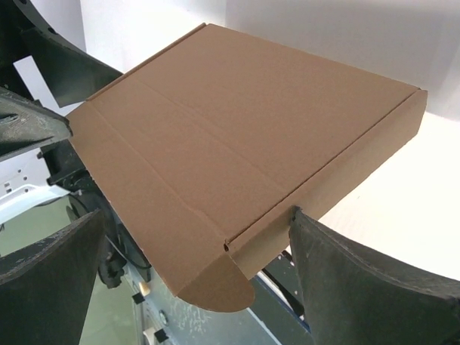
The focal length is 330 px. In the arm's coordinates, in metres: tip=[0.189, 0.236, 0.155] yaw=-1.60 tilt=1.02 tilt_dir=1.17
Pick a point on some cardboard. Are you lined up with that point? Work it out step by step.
Cardboard: at (242, 128)
Going straight down, the gripper lands at: (214, 210)
Error right in the picture ≈ -0.031 m (as if seen from straight overhead; perspective puts the point's pixel right of the landing spot)
Error up in the picture ≈ 0.020 m
Picture right, in the arm's axes = (cos(yaw), sin(yaw)) = (cos(-1.60), sin(-1.60)) = (-0.029, -1.000)
Picture up, in the arm's axes = (-sin(yaw), cos(yaw)) = (1.000, -0.029)
Move = error right · picture right + error up · picture up = -0.031 · (-0.029, -1.000) + 0.020 · (1.000, -0.029) = (0.021, 0.030) m
New position = tip + move = (0.189, 0.236) + (0.021, 0.030) = (0.210, 0.266) m
Length of the move = √(0.021² + 0.030²) = 0.037 m
Lined up (within 0.02 m)? 0.037 ≥ 0.02, so no
